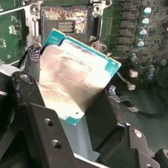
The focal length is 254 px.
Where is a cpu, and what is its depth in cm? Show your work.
Location: (79, 75)
Endpoints: (39, 63), (96, 94)
Apparent span = √((96 − 39)² + (94 − 63)²) = 65 px
Physical span ≈ 3.7 cm
Depth = focal length × physical span ÷ apparent span = 254 × 3.7 ÷ 65 = 14.5 cm
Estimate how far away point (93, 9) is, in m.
0.284
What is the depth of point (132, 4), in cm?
28.5
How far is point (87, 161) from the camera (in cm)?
8.9
